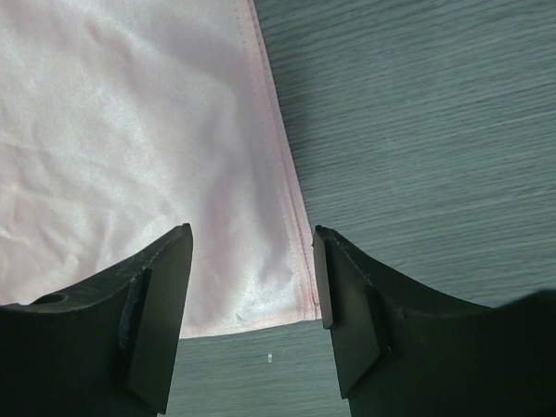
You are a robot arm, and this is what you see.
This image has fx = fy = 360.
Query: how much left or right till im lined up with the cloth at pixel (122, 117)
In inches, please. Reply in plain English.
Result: Centering the tool tip on the cloth at pixel (122, 117) calls for a sideways translation of 2.6 in left.
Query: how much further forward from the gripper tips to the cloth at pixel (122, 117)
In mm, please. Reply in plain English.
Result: Projected onto the approach axis, the distance from the fingertips to the cloth at pixel (122, 117) comes to 60 mm.
